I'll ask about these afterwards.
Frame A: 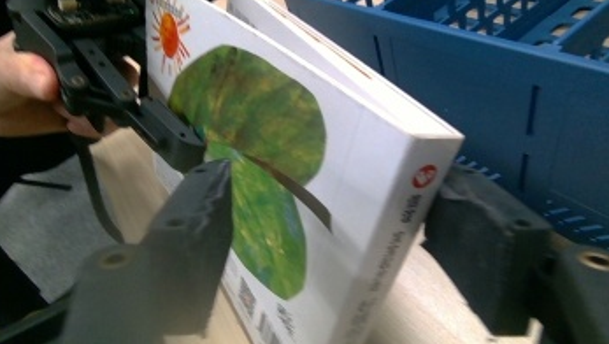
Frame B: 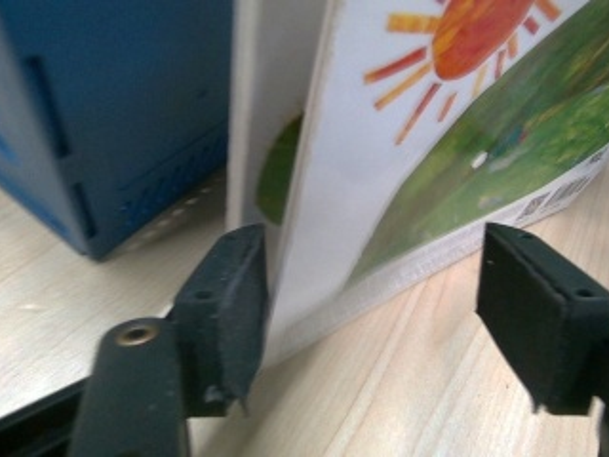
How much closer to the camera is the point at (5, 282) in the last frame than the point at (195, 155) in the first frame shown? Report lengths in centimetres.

5.9

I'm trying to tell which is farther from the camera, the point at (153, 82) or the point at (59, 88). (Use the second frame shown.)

point at (153, 82)

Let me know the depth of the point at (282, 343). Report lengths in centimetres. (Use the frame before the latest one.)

15.6

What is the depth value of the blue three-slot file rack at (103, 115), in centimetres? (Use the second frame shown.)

9.3

